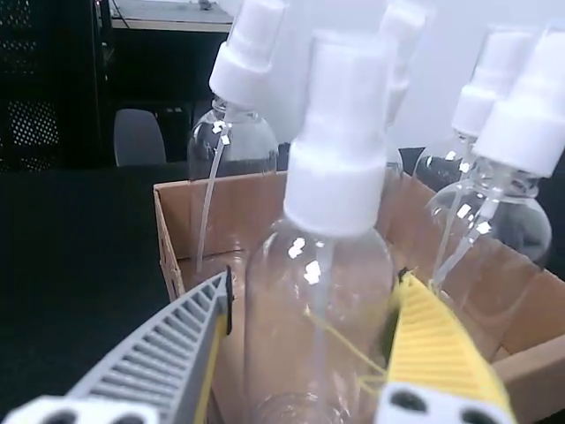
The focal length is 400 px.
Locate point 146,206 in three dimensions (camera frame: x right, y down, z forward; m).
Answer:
(-0.095, 0.000, 0.302)

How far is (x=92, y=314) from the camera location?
21.1cm

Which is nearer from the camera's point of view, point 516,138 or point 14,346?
point 516,138

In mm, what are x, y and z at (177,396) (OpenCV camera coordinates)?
(-19, 38, 81)

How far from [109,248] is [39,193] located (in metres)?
0.092

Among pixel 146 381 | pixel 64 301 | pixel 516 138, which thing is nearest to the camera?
pixel 146 381

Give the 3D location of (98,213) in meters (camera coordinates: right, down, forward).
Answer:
(-0.124, 0.005, 0.288)

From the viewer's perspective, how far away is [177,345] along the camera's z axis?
93 mm

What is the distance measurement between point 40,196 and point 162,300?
147 mm

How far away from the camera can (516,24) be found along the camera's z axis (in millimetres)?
703

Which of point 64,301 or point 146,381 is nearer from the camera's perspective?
point 146,381

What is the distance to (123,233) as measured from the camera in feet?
0.888

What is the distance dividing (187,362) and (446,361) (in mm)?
56

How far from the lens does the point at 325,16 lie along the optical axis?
3.789 ft

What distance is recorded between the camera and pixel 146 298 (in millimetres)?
224

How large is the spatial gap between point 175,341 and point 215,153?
4.59 inches

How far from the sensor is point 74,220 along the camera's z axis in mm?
278

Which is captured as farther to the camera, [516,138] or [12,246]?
[12,246]

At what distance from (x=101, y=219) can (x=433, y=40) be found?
86.3 cm

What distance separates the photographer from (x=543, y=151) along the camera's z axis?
11.0 centimetres

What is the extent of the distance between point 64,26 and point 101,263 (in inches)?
9.40

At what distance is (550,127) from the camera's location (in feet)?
0.353

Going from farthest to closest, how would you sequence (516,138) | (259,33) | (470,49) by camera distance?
1. (470,49)
2. (259,33)
3. (516,138)
